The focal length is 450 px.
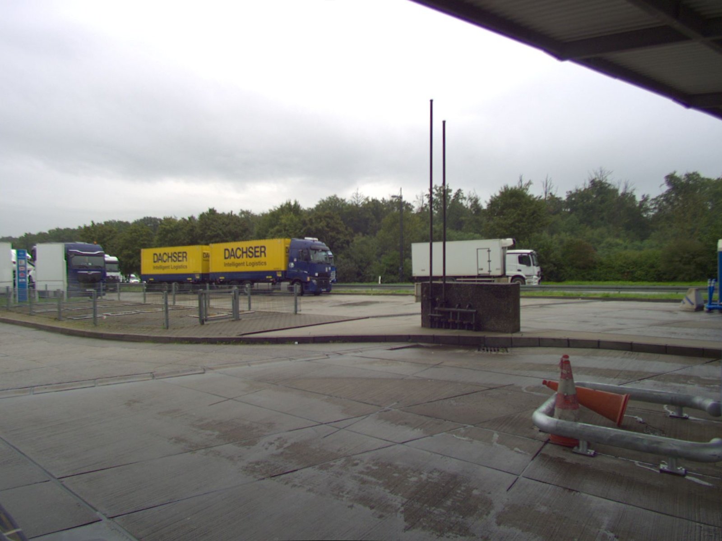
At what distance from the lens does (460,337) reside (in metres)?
9.42

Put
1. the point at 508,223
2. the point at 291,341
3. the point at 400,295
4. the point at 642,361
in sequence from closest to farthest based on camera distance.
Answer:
1. the point at 642,361
2. the point at 291,341
3. the point at 400,295
4. the point at 508,223

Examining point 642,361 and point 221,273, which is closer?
point 642,361

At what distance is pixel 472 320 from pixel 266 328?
4890 millimetres

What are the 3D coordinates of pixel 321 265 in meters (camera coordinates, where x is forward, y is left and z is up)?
(30.83, 2.75, 0.32)

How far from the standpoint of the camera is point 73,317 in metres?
14.2

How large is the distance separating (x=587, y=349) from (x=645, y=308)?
11958mm

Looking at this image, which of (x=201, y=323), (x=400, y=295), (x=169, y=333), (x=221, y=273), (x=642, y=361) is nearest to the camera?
(x=642, y=361)

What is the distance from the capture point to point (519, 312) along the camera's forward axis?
9982 millimetres

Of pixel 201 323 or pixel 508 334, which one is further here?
pixel 201 323

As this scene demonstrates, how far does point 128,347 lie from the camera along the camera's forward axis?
930 cm

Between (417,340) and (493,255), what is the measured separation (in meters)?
28.4

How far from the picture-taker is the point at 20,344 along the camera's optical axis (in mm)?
9933

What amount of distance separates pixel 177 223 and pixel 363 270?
93.6 ft

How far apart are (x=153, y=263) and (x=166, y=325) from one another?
3027 centimetres

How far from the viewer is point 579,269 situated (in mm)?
42299

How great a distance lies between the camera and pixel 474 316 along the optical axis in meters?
10.2

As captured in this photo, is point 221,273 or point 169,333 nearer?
point 169,333

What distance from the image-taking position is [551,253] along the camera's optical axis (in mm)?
41643

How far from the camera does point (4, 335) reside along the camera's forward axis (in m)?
11.6

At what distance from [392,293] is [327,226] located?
26011 mm

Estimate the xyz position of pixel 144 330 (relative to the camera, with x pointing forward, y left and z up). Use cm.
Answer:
(1092, 541, -146)

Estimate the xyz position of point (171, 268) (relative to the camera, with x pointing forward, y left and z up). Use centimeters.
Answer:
(3731, 1609, 18)
